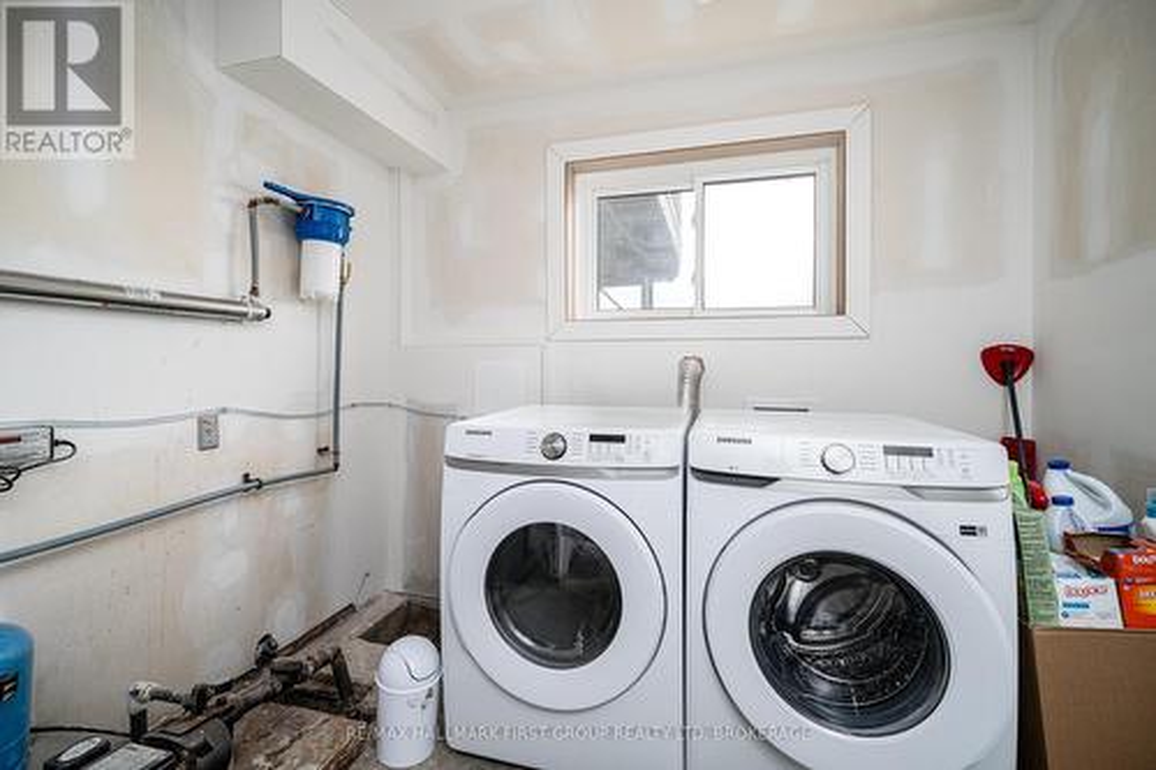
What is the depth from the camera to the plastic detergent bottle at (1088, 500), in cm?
118.5
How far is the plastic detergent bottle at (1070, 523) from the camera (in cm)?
116.8
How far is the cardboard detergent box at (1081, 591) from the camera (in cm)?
101.5
